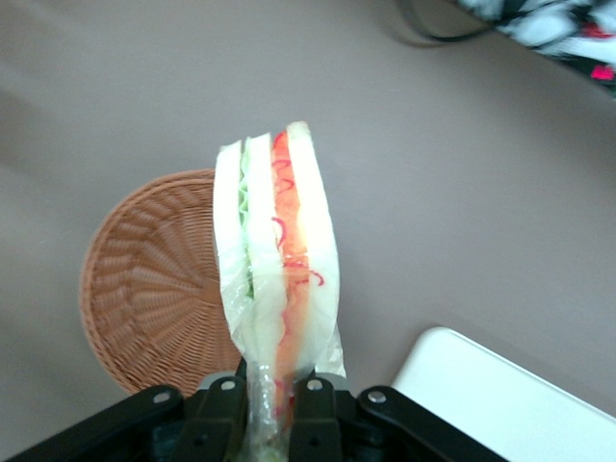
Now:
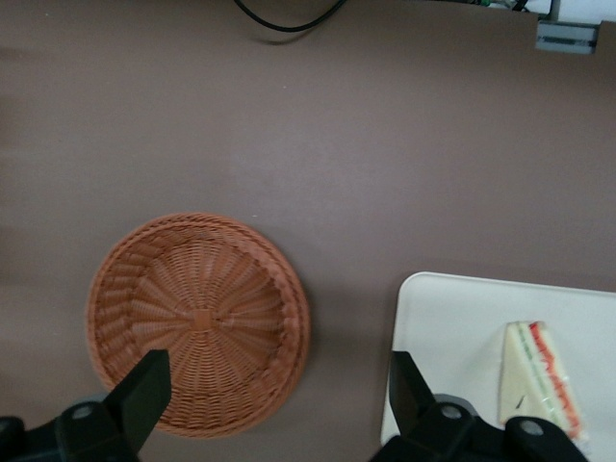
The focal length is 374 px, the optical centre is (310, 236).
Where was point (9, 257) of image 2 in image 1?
[22, 138]
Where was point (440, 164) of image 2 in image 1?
[513, 234]
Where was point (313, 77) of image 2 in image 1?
[429, 93]
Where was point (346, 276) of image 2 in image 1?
[377, 306]
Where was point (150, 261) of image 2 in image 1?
[182, 209]
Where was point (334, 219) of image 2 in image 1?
[389, 245]
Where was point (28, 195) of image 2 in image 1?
[72, 80]
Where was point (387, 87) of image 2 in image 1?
[496, 136]
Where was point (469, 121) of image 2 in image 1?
[557, 205]
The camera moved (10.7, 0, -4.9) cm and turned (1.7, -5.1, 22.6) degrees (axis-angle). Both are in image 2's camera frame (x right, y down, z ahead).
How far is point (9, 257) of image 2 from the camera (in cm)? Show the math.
In image 1: (22, 138)
Lens distortion: small
With the camera's turn undone = (22, 138) rotated by (-1.7, 5.1, -22.6) degrees = (60, 259)
Shift in x = 60 - 9 = 51 px
Pixels from centre = 60 - 310 = -250 px
Depth = (focal length * move right - pixels from centre * move ahead) / shift = (374 * 10.7 - (-250) * (-4.9)) / 51 = (4001.8 - 1225) / 51 = 2776.8 / 51 = 54.4 cm
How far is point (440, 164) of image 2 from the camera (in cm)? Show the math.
In image 1: (513, 234)
Lens distortion: small
With the camera's turn undone = (513, 234) rotated by (-1.7, 5.1, -22.6) degrees = (542, 156)
Shift in x = 542 - 440 = 102 px
Pixels from centre = 542 - 310 = 232 px
Depth = (focal length * move right - pixels from centre * move ahead) / shift = (374 * 10.7 - 232 * (-4.9)) / 102 = (4001.8 - (-1136.8)) / 102 = 5138.6 / 102 = 50.4 cm
